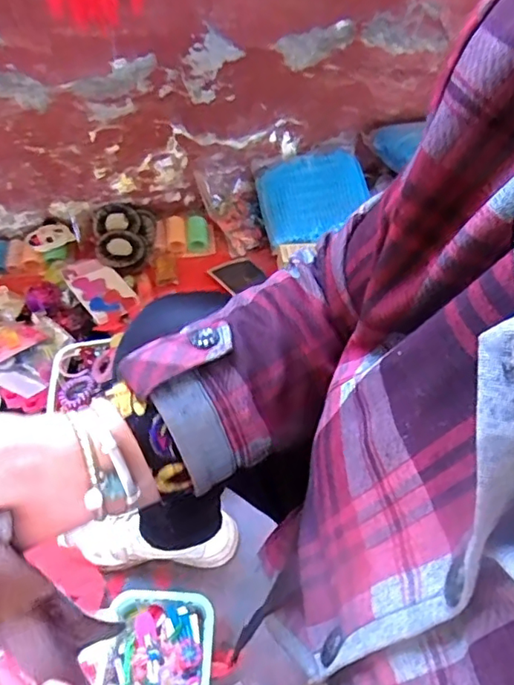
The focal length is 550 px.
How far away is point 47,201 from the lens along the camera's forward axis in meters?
1.077

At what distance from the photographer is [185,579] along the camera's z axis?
0.740m

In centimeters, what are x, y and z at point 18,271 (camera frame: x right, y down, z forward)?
(-46.6, -13.9, 106.9)

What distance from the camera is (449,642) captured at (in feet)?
0.641

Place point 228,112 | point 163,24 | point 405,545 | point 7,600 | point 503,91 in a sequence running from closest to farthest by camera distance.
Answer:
point 503,91
point 405,545
point 7,600
point 163,24
point 228,112

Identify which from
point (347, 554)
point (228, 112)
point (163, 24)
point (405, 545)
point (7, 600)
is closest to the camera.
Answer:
point (405, 545)

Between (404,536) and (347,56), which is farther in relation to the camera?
(347,56)

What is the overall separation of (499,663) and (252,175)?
1100 millimetres

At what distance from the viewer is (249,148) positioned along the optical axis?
1.131 metres

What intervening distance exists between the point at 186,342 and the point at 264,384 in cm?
5.3

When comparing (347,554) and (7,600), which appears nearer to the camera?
(347,554)

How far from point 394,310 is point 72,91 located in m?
0.877

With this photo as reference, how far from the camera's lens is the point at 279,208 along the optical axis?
45.16 inches

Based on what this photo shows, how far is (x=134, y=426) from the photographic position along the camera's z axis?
29.3 centimetres

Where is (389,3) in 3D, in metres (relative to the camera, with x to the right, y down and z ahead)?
(0.238, -0.609, 0.982)

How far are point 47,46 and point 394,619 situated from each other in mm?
945

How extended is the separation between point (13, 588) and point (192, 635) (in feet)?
1.509

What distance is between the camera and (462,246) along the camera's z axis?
0.218m

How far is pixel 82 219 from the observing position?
1.105 m

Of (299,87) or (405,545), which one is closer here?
(405,545)

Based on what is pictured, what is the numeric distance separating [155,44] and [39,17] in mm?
176

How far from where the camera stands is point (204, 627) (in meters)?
0.682

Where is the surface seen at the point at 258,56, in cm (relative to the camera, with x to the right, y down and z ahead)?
(0.3, -51.2, 97.8)
